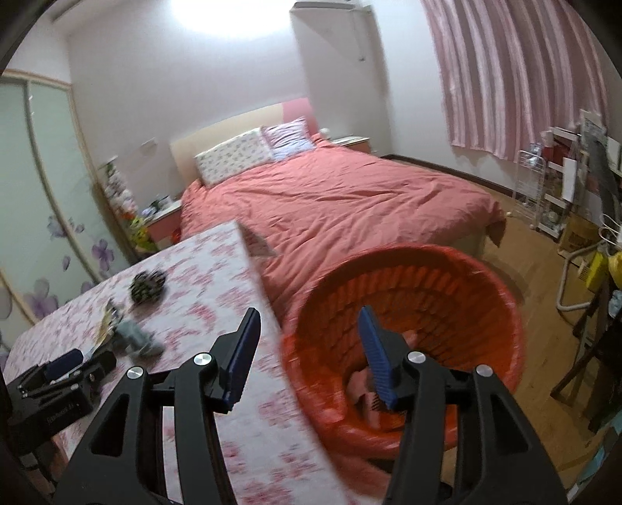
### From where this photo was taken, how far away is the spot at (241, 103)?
1984 mm

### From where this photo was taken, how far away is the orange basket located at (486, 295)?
245 mm

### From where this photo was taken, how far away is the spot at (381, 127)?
2732 mm

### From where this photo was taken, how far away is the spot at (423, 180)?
1093 mm

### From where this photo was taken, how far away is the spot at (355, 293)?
356 mm

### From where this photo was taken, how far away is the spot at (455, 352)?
322 mm

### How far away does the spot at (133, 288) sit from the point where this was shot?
322 mm

